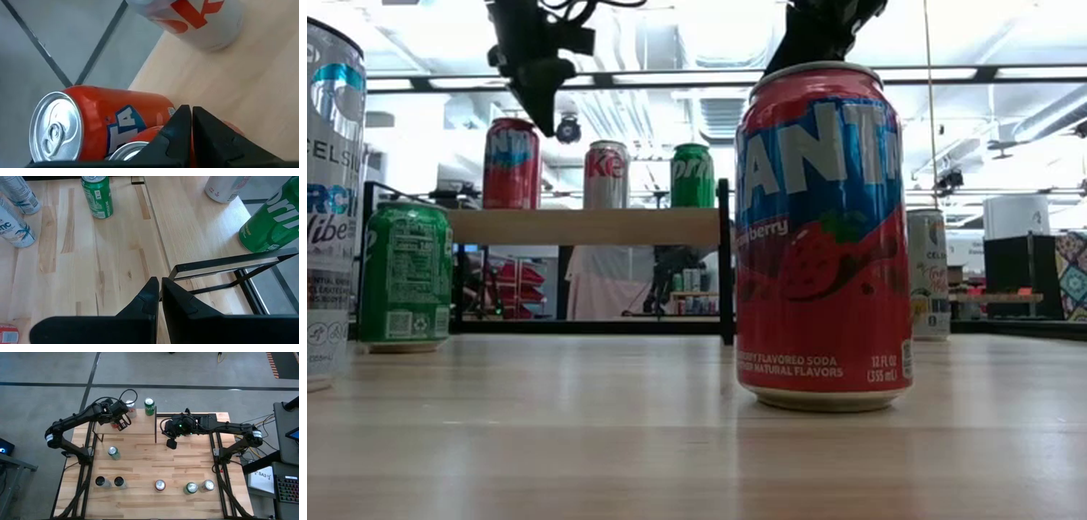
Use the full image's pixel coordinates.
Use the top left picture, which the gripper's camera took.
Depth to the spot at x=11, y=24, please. ~258.5 centimeters.
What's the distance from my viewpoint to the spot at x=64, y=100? ~14.8 centimeters.
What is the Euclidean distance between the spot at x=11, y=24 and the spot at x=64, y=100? ~294.0 centimeters.
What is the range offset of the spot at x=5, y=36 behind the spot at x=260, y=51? ~245.0 centimeters.
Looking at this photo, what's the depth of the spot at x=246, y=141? ~6.6 centimeters.
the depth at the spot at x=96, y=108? ~14.6 centimeters.
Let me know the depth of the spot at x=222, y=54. ~21.1 centimeters.
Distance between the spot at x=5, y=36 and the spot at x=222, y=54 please ~302.2 centimeters.
